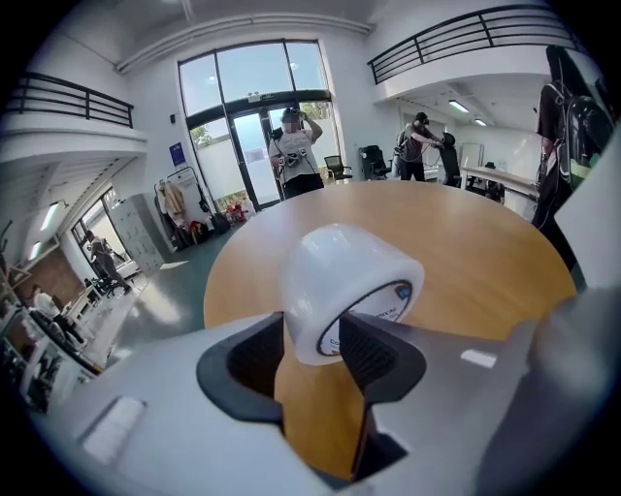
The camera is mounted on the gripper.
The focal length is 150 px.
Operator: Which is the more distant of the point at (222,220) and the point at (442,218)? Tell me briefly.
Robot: the point at (222,220)
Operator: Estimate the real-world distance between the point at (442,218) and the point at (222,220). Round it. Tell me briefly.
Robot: About 312 centimeters.
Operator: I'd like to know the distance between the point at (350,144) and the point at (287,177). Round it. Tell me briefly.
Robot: Roughly 257 centimeters in a straight line.
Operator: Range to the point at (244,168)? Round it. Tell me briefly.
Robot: The depth is 281 centimeters.
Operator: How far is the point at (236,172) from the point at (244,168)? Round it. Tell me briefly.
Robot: Straight line: 20 centimeters.
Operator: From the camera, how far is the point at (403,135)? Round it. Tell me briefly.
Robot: It's roughly 167 centimeters from the lens.
